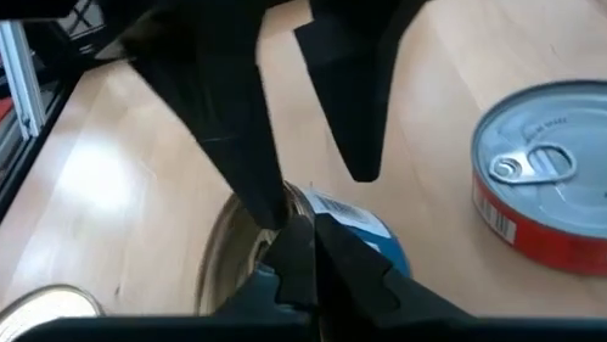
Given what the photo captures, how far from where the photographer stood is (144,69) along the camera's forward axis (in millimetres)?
125

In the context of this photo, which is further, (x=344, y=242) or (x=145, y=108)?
(x=145, y=108)

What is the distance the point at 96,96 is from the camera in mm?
408

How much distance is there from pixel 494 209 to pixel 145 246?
7.93 inches

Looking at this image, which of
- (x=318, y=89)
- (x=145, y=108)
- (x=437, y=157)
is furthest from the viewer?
(x=145, y=108)

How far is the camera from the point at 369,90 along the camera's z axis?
0.16 m

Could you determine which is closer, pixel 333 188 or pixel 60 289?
pixel 60 289

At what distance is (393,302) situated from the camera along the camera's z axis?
63mm

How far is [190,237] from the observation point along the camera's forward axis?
24.5 cm

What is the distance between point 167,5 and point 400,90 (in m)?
0.21

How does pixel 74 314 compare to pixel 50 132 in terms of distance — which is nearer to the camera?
pixel 74 314

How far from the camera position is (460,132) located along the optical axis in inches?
9.48

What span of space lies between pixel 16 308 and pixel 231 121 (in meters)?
0.17

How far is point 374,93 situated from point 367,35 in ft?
0.07

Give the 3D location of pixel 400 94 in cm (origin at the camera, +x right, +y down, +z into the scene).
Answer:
(6.6, -5.3, 27.7)

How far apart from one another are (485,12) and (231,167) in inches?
10.64

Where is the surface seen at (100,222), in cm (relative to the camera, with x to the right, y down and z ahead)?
(-14.8, 3.7, 27.8)

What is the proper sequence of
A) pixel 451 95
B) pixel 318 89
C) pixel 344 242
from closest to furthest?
pixel 344 242, pixel 318 89, pixel 451 95

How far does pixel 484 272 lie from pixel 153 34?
168 mm

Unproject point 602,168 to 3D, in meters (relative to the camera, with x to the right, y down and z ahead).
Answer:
(0.122, -0.001, 0.172)

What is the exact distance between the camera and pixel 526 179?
177 millimetres

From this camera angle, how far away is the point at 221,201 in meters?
0.26

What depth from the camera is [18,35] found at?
0.39 meters
